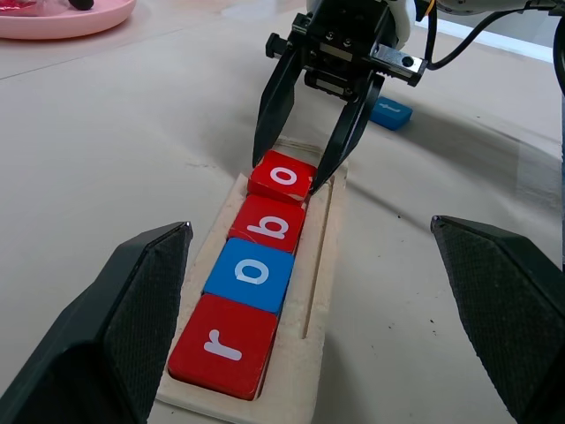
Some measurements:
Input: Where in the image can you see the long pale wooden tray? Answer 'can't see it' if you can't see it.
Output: (x=319, y=292)
